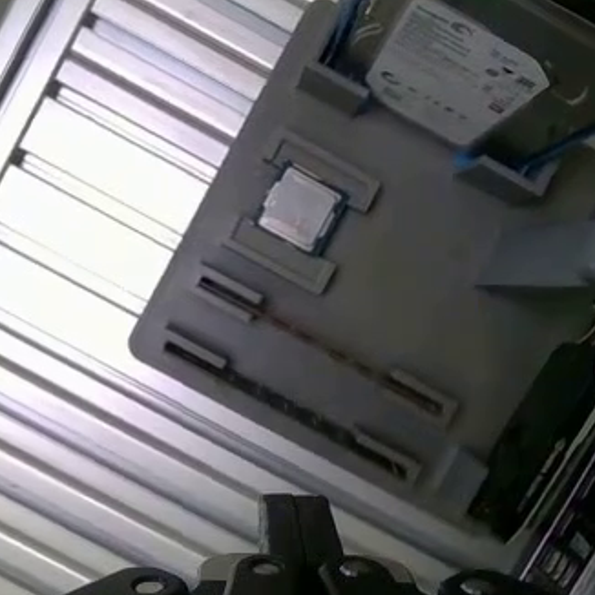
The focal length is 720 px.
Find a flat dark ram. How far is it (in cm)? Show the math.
Position in the image: (555, 426)
Endpoints: (484, 524), (592, 347)
Apparent size = sqrt((592 - 484)^2 + (524 - 347)^2) = 207 px
Physical size: about 9.2 cm
Depth = focal length * physical size / apparent size = 720 * 9.2 / 207 = 32.0 cm
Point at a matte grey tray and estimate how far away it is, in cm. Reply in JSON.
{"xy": [387, 322], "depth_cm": 36.8}
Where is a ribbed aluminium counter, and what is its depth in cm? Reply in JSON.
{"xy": [24, 302], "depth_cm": 37.4}
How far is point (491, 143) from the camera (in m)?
0.331
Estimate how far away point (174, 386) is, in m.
0.377
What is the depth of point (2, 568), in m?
0.384
